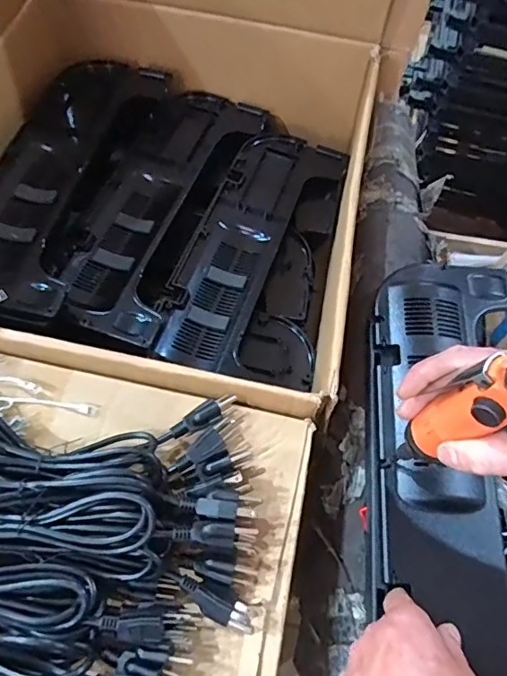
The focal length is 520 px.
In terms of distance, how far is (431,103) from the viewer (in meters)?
1.411

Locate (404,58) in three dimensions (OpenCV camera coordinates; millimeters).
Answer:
(228, -422, 779)

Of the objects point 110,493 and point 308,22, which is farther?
point 308,22

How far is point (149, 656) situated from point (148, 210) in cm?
56.1

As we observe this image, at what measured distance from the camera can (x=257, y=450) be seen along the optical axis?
0.503 meters

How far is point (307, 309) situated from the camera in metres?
0.762

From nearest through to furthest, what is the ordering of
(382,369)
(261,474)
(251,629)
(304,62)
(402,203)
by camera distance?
(251,629) < (261,474) < (382,369) < (402,203) < (304,62)

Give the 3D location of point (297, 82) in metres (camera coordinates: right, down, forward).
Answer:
(0.070, -0.405, 0.817)

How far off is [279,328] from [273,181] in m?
0.248

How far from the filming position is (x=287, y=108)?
2.822 ft

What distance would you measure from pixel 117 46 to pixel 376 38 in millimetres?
418

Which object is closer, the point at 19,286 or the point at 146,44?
the point at 19,286

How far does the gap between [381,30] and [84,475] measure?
2.334 feet

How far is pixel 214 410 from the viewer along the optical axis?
0.490 metres

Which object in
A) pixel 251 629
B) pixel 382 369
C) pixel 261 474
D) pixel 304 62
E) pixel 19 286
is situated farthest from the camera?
pixel 304 62

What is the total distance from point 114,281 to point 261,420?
0.995 feet

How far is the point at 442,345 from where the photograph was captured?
0.555 meters

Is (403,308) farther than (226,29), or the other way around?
(226,29)

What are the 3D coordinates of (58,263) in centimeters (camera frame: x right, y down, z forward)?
(-26.0, -10.0, 68.8)

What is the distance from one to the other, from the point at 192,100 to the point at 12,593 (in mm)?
744

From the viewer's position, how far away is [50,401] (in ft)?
1.692

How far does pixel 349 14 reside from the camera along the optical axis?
0.723 metres

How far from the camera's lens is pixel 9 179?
70.2 centimetres
